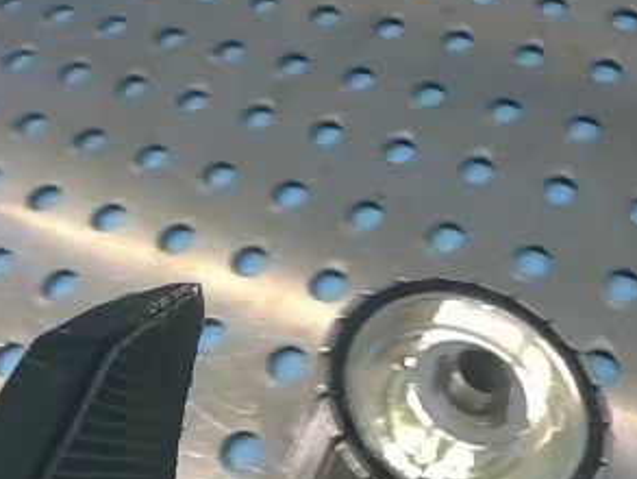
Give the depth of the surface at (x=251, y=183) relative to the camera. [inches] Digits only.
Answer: 7.0
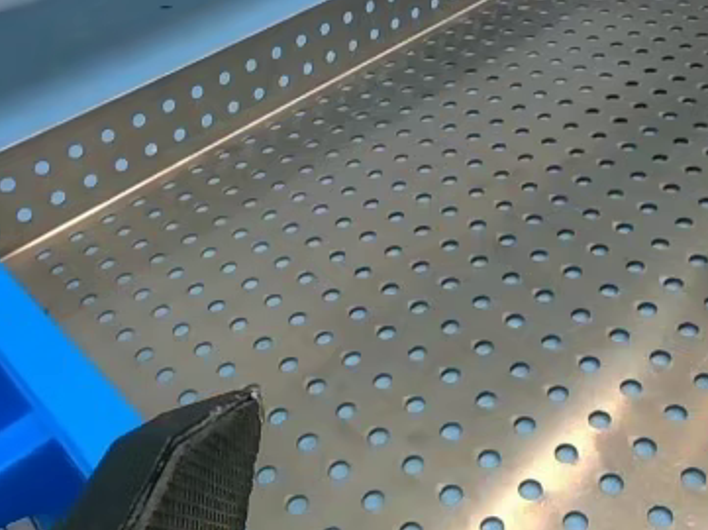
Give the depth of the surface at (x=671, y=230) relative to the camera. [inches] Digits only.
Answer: 10.3
